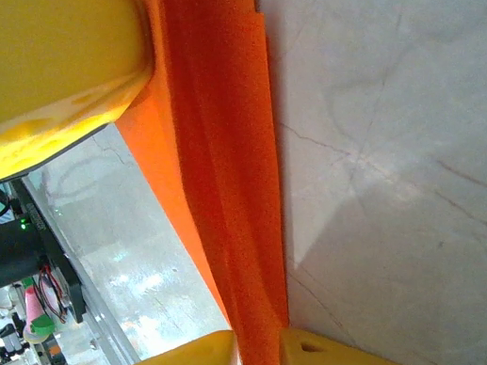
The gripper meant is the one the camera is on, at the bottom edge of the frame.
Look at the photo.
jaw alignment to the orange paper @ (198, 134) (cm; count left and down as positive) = +1.4, -5.1
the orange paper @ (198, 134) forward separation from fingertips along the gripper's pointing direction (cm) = 1.5
